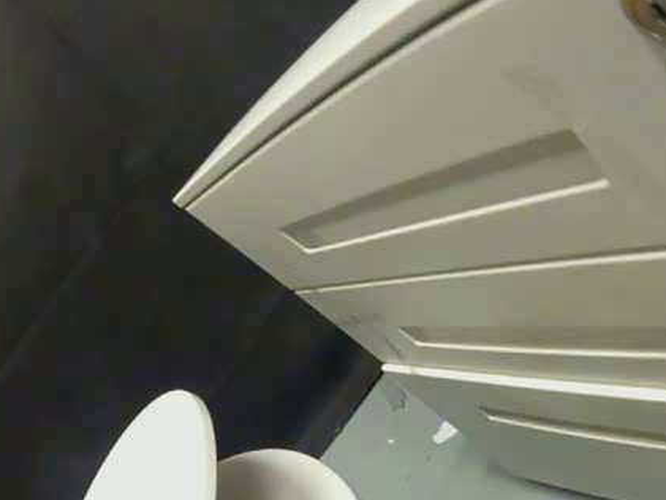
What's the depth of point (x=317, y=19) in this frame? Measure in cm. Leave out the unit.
106.7
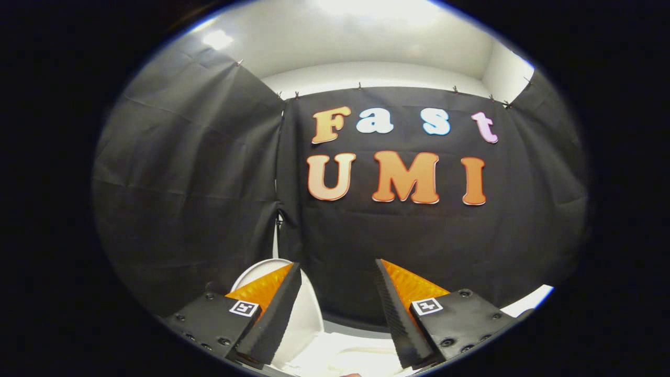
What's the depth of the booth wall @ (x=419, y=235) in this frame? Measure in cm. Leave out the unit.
82.5
